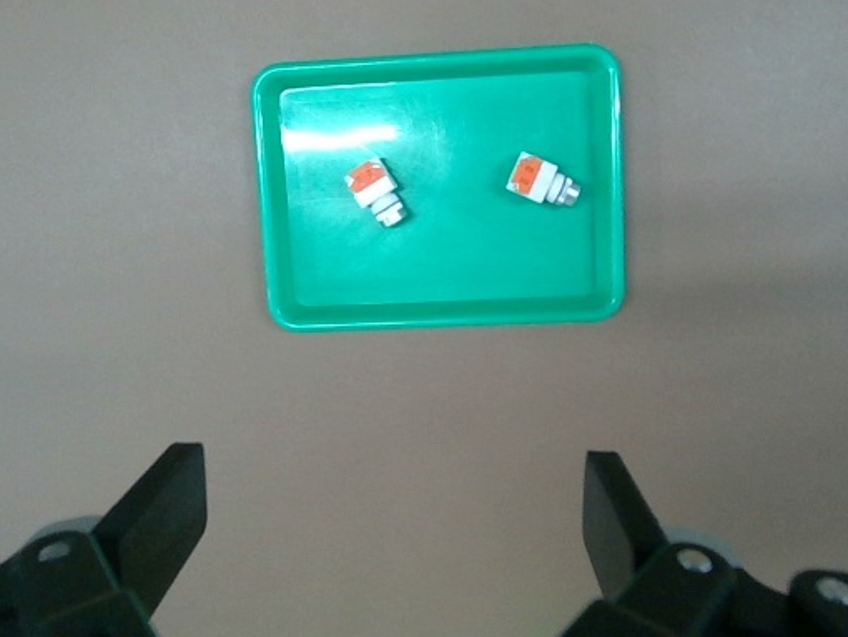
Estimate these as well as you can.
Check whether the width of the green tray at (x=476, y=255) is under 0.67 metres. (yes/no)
Yes
